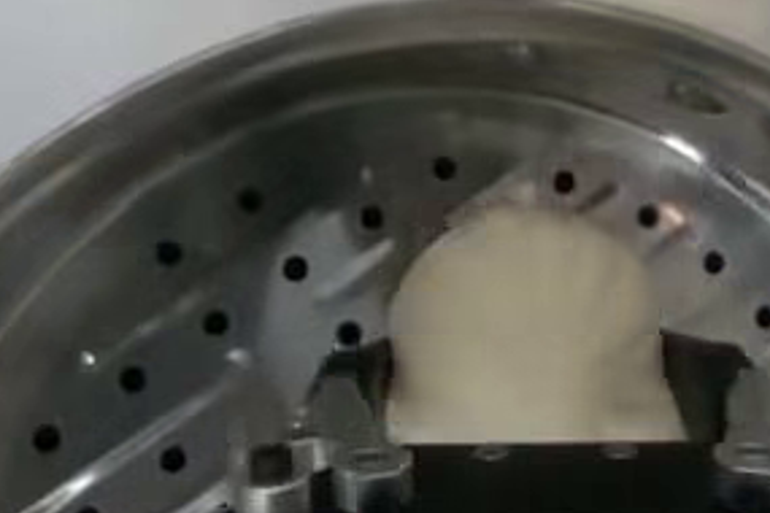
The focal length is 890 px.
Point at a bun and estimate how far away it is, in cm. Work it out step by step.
Pixel: (528, 306)
Edge pixels: (390, 324), (660, 324)
Span in pixels = 660 - 390 = 270 px
Real span ≈ 7.3 cm
Distance = focal length · real span / span in pixels = 890 · 7.3 / 270 = 24.1 cm
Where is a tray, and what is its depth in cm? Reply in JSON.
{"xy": [166, 346], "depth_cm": 24.3}
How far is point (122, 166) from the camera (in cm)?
24.0
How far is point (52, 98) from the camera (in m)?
0.38
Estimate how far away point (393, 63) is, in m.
0.25
